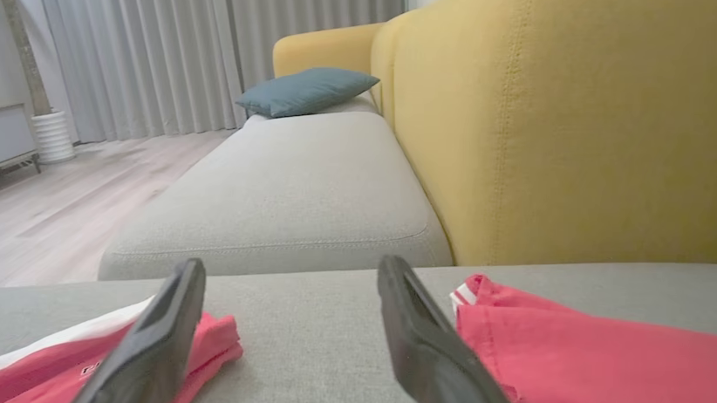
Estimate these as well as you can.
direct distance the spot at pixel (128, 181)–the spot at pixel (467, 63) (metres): 2.267
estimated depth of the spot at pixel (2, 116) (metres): 2.392
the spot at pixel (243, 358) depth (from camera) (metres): 0.301
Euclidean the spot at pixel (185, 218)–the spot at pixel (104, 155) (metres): 3.008
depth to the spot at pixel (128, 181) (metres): 2.326
